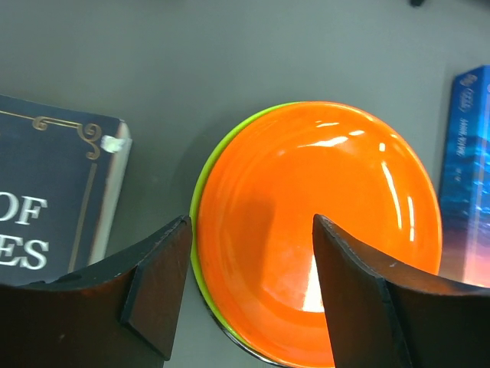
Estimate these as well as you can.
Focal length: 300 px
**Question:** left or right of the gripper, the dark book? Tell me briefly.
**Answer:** Confirmed: left.

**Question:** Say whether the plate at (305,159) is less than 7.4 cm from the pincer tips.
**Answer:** yes

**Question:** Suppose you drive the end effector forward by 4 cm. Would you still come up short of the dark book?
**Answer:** no

